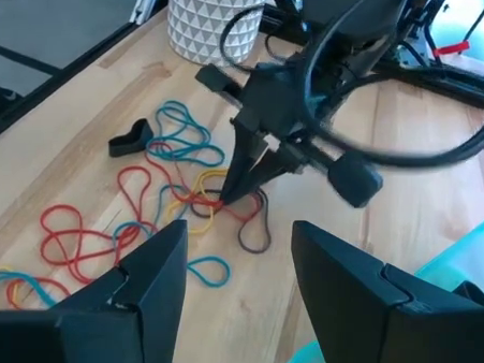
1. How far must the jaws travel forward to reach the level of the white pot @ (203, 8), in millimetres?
381 mm.
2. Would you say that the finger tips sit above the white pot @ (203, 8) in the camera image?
No.
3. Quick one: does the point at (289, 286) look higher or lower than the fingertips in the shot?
The point at (289, 286) is lower in the shot.
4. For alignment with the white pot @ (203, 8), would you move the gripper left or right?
The answer is left.
